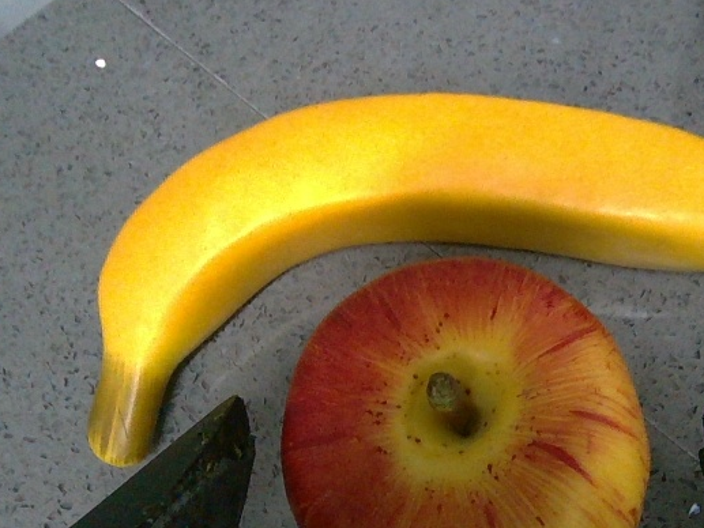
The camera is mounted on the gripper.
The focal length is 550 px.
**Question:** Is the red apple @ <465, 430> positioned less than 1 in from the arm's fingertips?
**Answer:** Yep.

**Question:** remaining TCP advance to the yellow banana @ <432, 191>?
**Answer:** 5.3 cm.

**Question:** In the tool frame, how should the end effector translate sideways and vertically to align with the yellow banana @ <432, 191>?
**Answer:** 0.5 cm left and 2.2 cm up.

